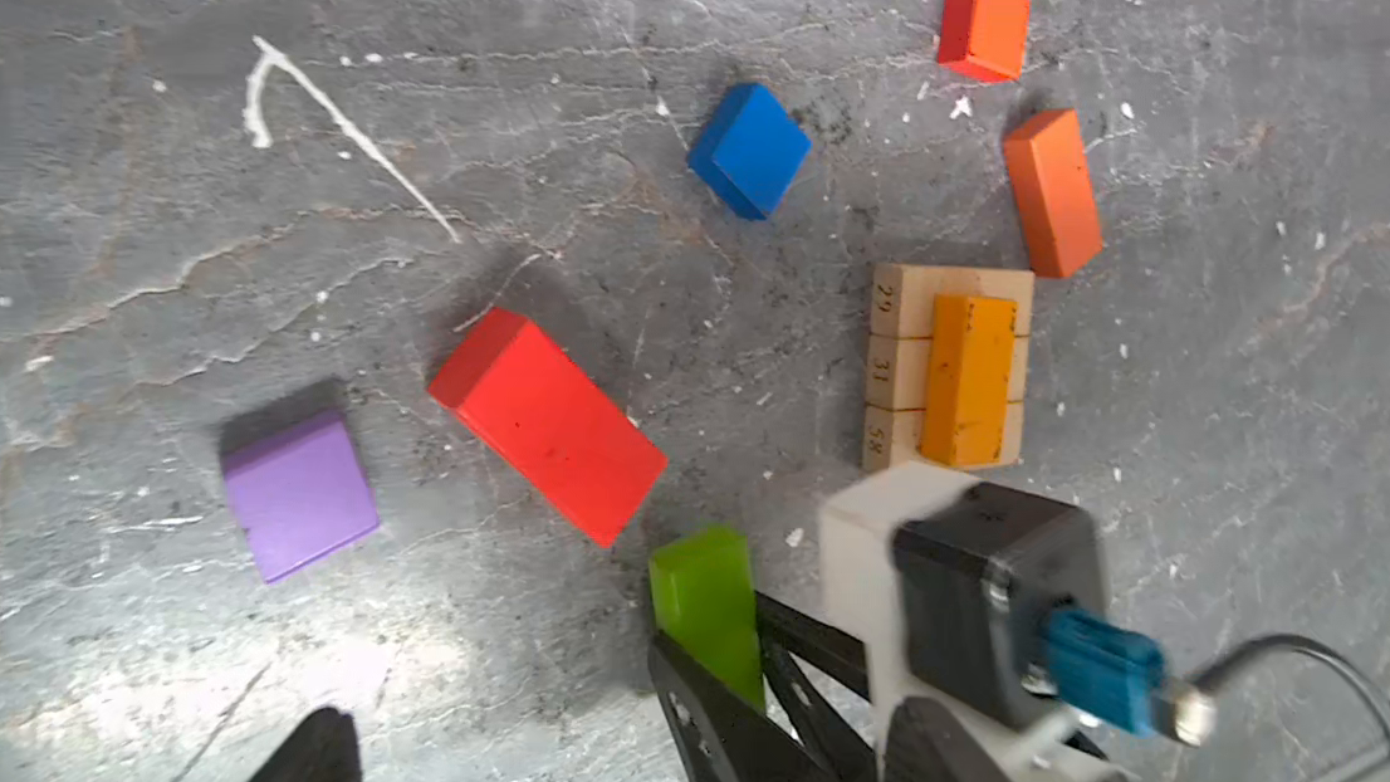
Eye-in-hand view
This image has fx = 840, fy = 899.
Which is horizontally closer to the image's right edge, the orange-red block seen at (514, 387) or the blue cube seen at (748, 151)?
A) the orange-red block
B) the blue cube
-> B
If the blue cube seen at (748, 151) were shoved straight toward the orange-red block seen at (514, 387), which way would it slide in the camera's view, right or left?
A) right
B) left
-> B
Sliding a ruler held flat across the picture from its top edge downward, which of the orange-red block seen at (514, 387) or the green bar seen at (698, 571) does the ruler reach first?
A) the green bar
B) the orange-red block
-> B
